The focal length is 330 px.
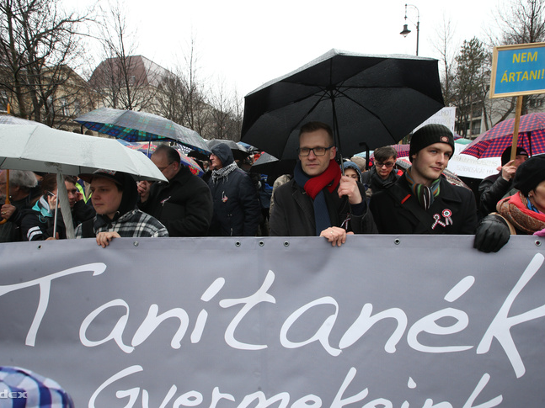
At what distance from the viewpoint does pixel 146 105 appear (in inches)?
519

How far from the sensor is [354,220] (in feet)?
6.24

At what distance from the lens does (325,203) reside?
82.0 inches

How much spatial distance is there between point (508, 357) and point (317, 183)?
1.32 metres

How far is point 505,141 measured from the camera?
4.79 meters

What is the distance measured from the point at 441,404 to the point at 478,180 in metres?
6.19

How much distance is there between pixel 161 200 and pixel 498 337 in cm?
283

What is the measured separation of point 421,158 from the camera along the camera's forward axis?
2.08m

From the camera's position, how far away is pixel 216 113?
2115cm

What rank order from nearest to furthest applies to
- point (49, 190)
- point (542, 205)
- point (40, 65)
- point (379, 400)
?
1. point (379, 400)
2. point (542, 205)
3. point (49, 190)
4. point (40, 65)

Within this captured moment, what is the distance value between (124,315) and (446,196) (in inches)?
78.5

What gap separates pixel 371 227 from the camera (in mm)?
1966

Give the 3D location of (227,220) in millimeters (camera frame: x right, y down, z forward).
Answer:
(-603, 227, 4490)

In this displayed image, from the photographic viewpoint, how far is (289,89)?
239cm

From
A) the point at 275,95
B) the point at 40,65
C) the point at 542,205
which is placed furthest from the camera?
the point at 40,65

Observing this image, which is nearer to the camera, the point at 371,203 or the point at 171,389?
the point at 171,389

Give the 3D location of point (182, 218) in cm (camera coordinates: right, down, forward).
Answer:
(-84, 13, 311)

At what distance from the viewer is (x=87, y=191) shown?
16.4ft

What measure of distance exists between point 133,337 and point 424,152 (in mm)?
1999

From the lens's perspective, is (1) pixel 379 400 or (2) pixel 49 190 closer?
(1) pixel 379 400

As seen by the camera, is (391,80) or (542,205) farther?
(391,80)

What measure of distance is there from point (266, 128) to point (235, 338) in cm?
165

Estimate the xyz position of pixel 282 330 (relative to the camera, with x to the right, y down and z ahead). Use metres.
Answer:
(0.05, 0.65, 1.69)
